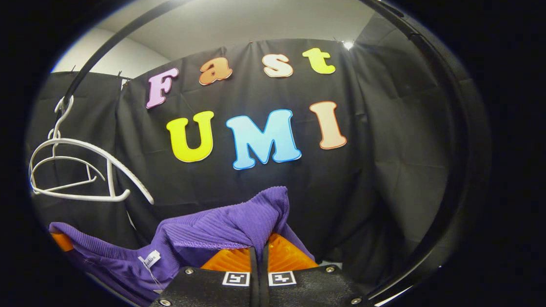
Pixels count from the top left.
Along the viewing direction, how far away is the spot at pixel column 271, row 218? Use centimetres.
12.0 cm.
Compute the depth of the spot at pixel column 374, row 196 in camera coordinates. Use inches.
25.5 in.
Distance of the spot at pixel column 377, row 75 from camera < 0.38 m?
Nope.
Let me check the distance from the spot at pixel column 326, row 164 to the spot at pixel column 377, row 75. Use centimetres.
57.5 cm.
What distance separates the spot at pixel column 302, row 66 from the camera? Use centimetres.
72.1 cm.
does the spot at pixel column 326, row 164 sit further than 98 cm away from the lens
Nope.
